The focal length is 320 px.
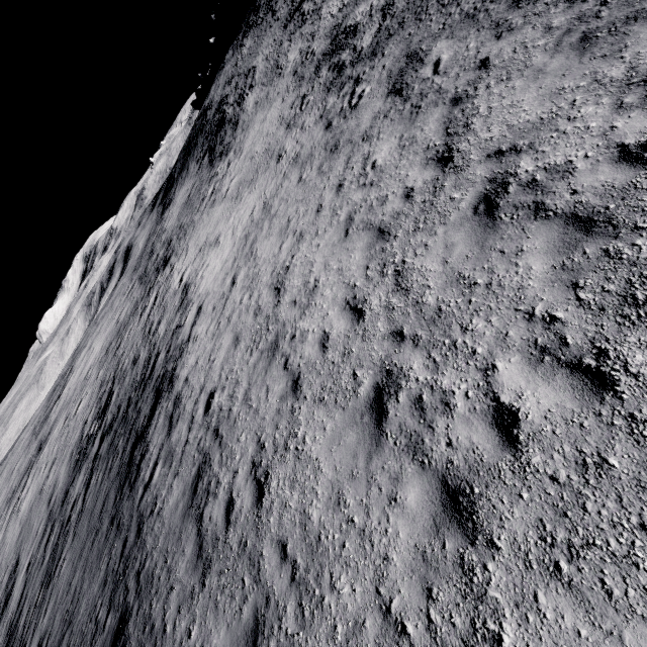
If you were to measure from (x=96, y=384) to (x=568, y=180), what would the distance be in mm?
30712

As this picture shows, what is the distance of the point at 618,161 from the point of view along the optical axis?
4.57 metres

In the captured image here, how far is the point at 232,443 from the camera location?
7.98 m

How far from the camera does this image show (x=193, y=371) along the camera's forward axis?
12094 mm

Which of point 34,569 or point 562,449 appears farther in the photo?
point 34,569

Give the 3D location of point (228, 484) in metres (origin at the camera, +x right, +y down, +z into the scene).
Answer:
(-2.13, 3.64, 7.30)

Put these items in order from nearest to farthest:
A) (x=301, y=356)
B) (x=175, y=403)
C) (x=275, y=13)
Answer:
1. (x=301, y=356)
2. (x=175, y=403)
3. (x=275, y=13)

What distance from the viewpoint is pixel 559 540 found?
3.15 metres

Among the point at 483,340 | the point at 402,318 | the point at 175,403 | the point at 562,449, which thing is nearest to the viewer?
the point at 562,449

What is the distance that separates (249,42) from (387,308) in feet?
191

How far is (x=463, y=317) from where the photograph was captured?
5.09 m

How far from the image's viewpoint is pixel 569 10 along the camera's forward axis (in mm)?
6926

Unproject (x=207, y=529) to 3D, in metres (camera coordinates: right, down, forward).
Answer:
(-2.56, 4.54, 7.14)

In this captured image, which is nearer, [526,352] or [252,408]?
[526,352]

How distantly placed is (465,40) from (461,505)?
1225 centimetres

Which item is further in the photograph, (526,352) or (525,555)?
(526,352)

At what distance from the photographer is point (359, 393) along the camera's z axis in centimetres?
585

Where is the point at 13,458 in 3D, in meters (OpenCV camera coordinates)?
(-38.70, 16.86, 40.41)

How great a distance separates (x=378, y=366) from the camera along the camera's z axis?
584cm

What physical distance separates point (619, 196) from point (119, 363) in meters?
26.4

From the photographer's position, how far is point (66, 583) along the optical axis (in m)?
12.4

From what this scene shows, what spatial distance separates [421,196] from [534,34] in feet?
14.8

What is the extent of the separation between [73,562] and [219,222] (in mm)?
18726
